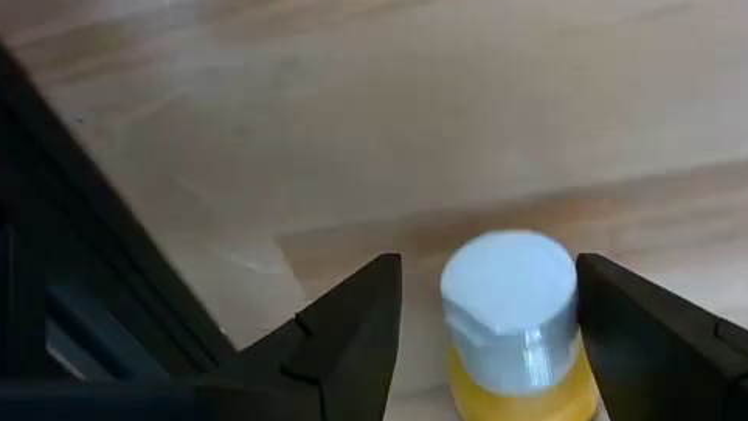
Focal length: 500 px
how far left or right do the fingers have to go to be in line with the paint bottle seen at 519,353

right 0.3 centimetres

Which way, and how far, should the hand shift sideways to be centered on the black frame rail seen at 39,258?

left 8.6 centimetres

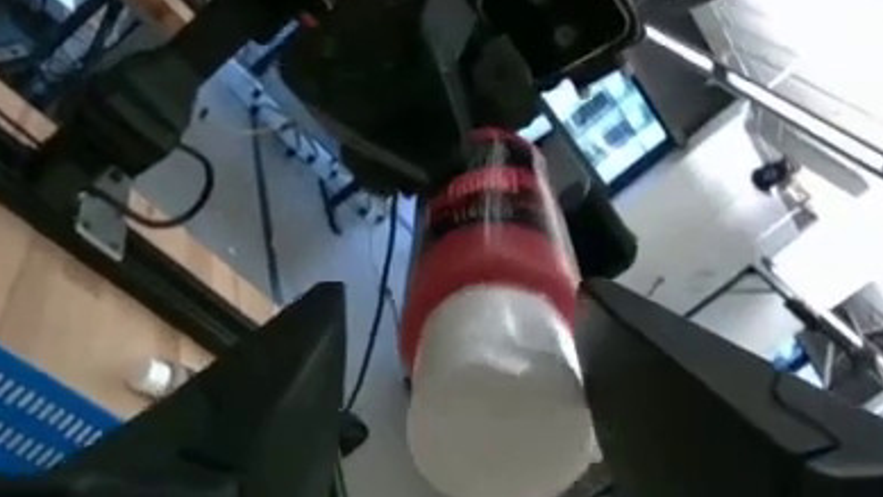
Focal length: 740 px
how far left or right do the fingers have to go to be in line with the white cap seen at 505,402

right 0.3 centimetres

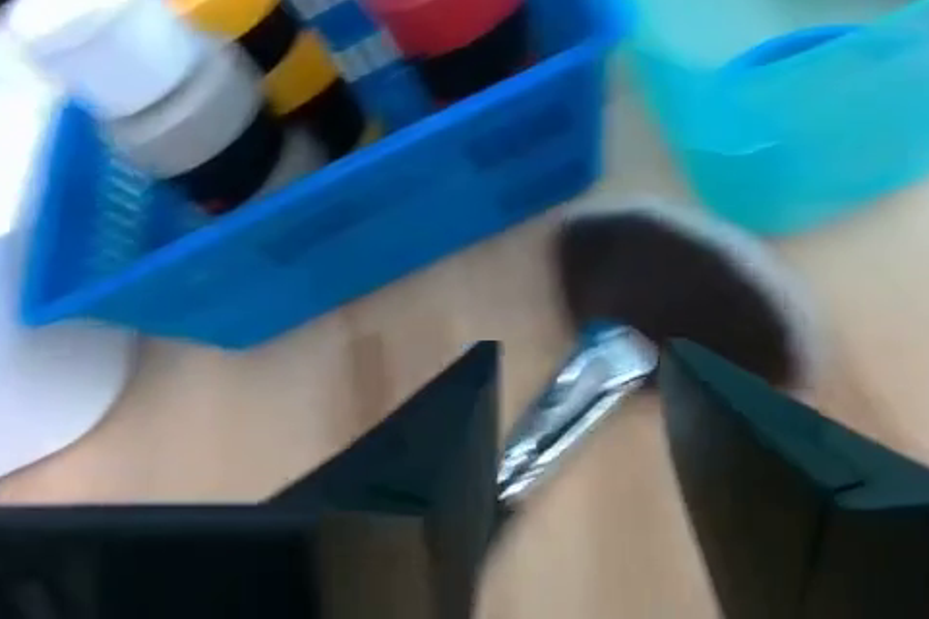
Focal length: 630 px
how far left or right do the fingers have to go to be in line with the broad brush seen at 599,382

right 0.5 centimetres

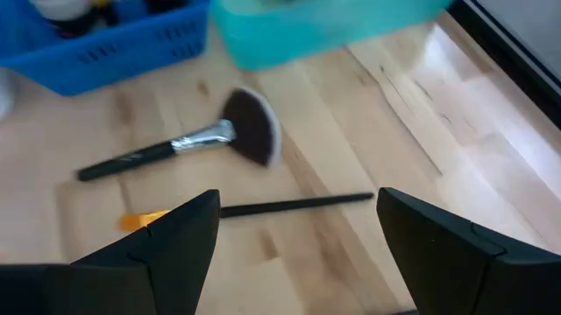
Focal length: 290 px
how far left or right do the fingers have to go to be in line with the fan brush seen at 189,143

left 8.0 centimetres

